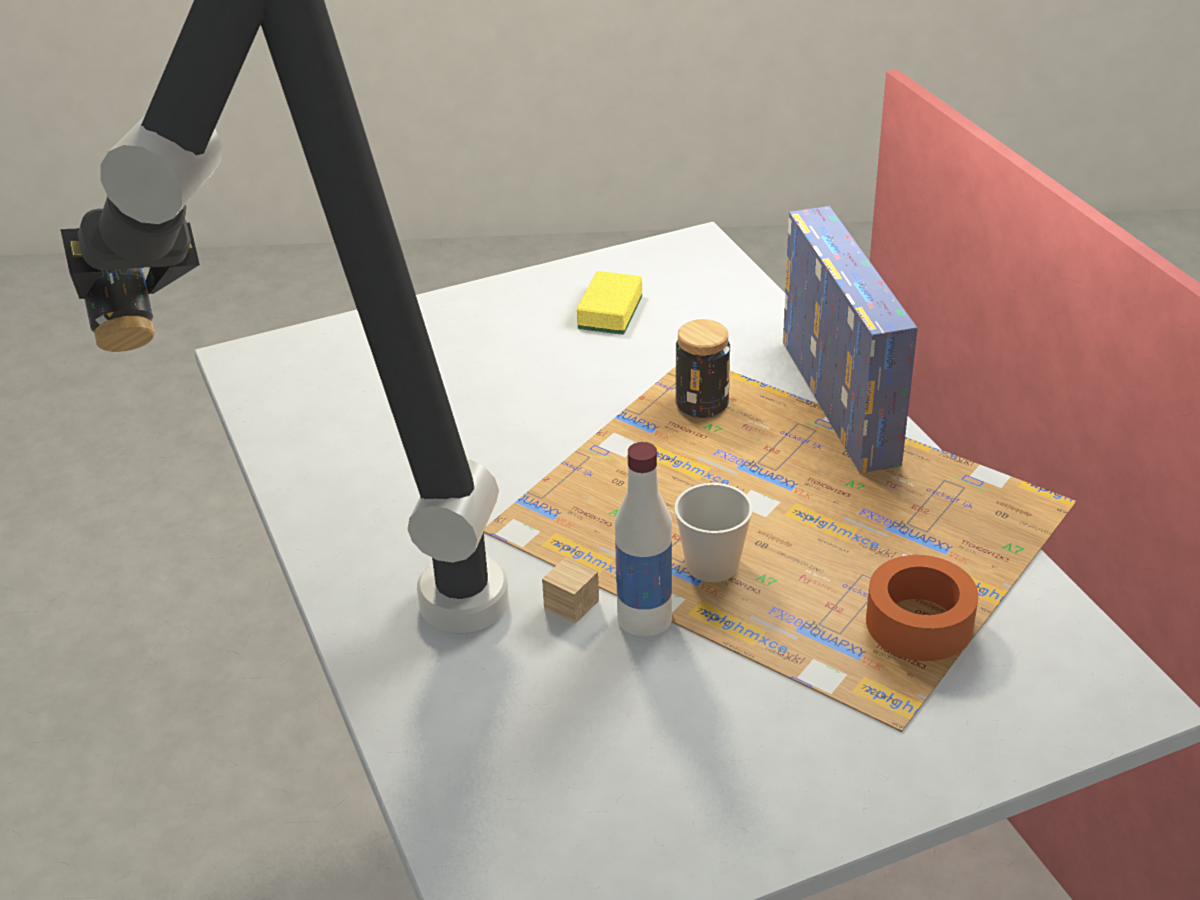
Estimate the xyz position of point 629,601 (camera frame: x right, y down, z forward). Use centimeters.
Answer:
(3.1, 16.1, 169.2)

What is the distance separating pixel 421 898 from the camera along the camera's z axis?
1462mm

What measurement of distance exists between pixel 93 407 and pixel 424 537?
2283mm

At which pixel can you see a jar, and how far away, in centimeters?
[702, 368], 197.2 centimeters

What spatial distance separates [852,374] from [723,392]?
18.6 cm

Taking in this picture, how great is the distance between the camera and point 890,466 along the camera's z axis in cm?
193.2

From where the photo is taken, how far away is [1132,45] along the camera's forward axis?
13.111ft

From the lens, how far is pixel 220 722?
2914 mm

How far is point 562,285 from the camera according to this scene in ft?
7.518

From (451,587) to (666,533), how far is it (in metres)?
0.249

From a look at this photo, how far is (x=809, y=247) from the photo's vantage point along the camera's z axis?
1974mm

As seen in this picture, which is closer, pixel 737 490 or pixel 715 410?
pixel 737 490

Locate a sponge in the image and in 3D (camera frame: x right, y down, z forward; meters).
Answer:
(609, 302), at (0.013, -0.203, 2.189)

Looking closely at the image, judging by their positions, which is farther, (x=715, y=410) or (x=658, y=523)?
(x=715, y=410)

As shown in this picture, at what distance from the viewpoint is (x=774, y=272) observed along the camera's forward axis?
4.093 metres

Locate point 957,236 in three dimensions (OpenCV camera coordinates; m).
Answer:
(0.528, -0.315, 2.349)

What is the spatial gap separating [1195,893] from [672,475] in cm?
99.9

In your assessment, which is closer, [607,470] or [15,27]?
[607,470]

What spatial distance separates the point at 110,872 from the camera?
265.4 cm
